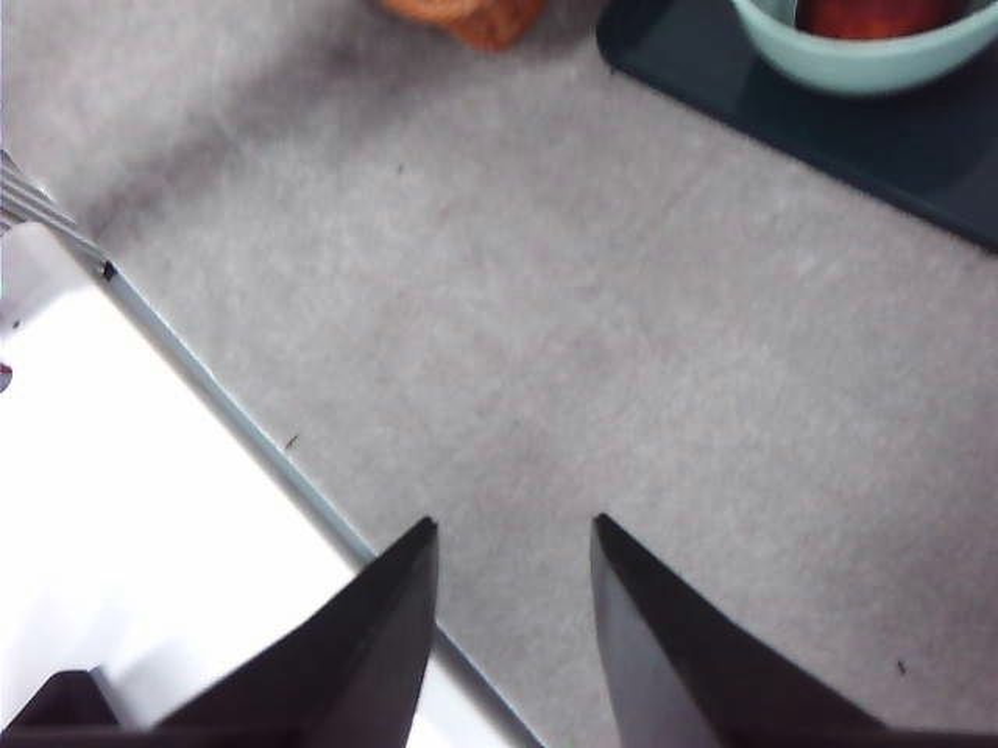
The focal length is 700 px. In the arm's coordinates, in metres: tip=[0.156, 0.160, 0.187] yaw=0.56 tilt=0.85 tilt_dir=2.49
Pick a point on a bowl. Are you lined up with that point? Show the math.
Bowl: pixel (874, 56)
Where the gripper would land if lowered vertically: (673, 616)
Error right in the image ≈ 0.095 m
Error up in the image ≈ 0.180 m
Image right, in the arm's axes = (cos(yaw), sin(yaw)) = (cos(0.56), sin(0.56)) = (0.847, 0.531)
Image up, in the arm's axes = (-sin(yaw), cos(yaw)) = (-0.531, 0.847)
Move = error right × image right + error up × image up = 0.095 × (0.847, 0.531) + 0.180 × (-0.531, 0.847) = (-0.015, 0.203) m
New position = tip + move = (0.156, 0.160) + (-0.015, 0.203) = (0.141, 0.363) m
Length of the move = √((-0.015)² + 0.203²) = 0.204 m
Lined up (within 0.02 m)? 0.204 ≥ 0.02, so no
